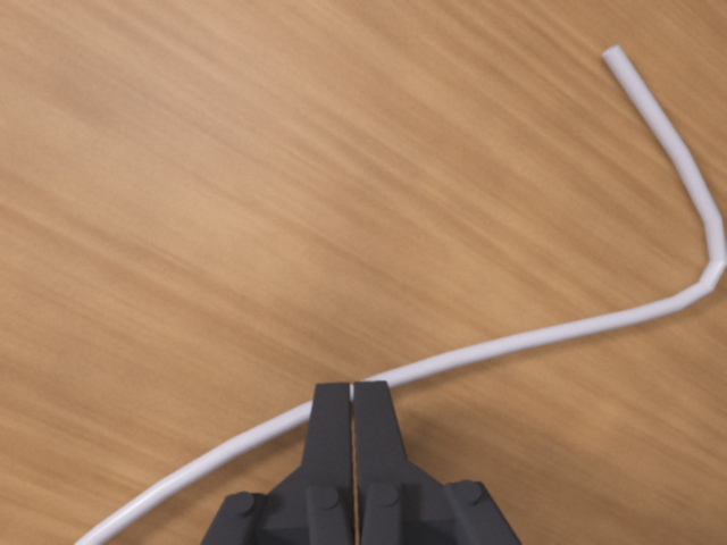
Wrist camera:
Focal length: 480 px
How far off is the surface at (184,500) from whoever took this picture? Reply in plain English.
That's 13.0 cm.
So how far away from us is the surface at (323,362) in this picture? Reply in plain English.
The surface at (323,362) sits about 13.4 cm away.
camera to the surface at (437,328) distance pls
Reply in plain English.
Estimated at 14.0 cm.
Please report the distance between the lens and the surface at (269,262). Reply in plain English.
Looks like 12.8 cm.
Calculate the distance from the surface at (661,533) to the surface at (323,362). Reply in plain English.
Straight line: 13.4 cm.
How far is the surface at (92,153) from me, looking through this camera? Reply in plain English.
The camera is 11.7 cm from the surface at (92,153).
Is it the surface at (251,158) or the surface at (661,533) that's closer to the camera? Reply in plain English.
The surface at (251,158), by the look of it.
